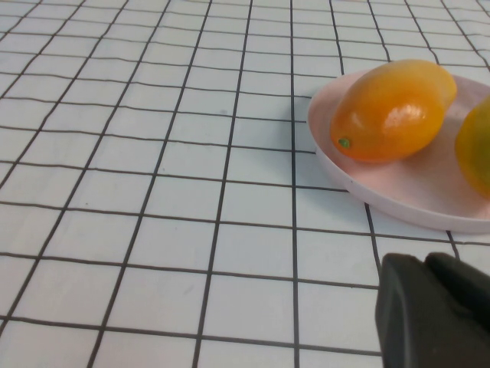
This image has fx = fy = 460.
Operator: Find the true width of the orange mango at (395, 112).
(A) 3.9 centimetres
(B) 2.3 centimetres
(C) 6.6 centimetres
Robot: (C)
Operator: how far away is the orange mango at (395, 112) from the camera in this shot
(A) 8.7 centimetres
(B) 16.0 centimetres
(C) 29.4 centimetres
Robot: (C)
